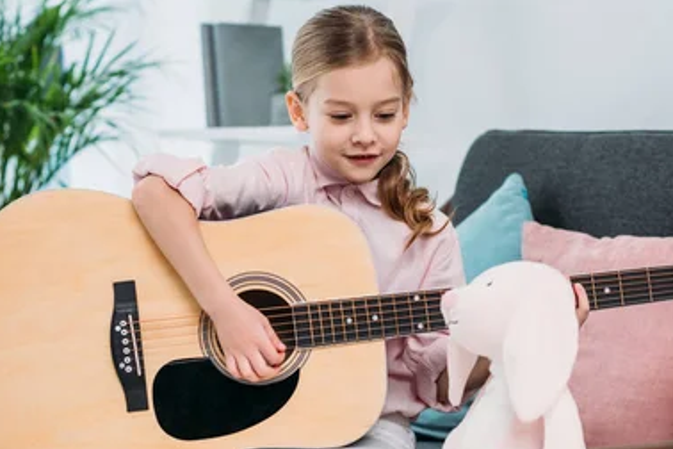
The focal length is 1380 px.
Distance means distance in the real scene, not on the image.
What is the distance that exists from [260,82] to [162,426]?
5.17 feet

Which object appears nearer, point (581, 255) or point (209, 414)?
point (209, 414)

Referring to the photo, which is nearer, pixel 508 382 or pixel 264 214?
pixel 508 382

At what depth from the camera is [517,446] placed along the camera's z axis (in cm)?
158

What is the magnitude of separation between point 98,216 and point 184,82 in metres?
2.09

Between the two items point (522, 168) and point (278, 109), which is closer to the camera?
point (522, 168)

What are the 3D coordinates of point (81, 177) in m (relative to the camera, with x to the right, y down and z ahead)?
(-0.78, -0.14, 4.21)

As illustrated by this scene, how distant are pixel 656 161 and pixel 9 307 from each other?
109 centimetres

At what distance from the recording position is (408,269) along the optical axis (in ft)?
6.58

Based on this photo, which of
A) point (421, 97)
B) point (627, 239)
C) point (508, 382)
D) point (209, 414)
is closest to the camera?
point (508, 382)

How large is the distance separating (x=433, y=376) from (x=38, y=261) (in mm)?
577

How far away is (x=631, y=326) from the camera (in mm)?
2100

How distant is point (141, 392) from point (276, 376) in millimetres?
182

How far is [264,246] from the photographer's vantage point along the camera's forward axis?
192 cm

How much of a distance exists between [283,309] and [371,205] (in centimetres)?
26

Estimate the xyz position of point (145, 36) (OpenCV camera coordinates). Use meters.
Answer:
(-0.56, -0.55, 4.02)

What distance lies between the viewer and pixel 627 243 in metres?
2.21

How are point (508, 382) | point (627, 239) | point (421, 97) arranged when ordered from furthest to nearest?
point (421, 97), point (627, 239), point (508, 382)

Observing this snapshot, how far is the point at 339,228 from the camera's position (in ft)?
6.28

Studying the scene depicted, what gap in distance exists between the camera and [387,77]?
1928 millimetres

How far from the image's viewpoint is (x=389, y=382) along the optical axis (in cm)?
198

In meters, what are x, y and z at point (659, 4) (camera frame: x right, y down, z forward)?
(0.63, -0.43, 2.67)

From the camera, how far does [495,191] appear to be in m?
2.59
